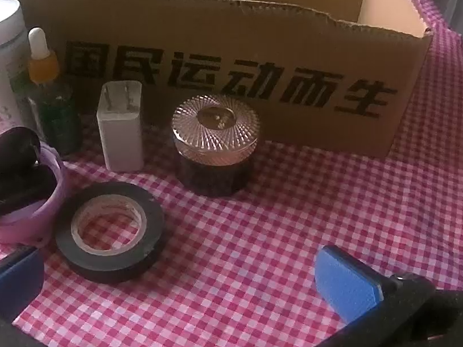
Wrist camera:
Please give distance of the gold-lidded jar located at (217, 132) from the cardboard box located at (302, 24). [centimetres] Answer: That's roughly 8.3 centimetres.
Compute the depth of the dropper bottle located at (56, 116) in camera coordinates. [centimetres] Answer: Close to 27.6 centimetres.
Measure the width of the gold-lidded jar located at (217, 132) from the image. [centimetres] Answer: Best guess: 4.9 centimetres.
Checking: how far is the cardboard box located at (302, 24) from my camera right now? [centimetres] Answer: Estimated at 23.7 centimetres.
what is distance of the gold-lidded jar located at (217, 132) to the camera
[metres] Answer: It's roughly 0.255 metres from the lens.
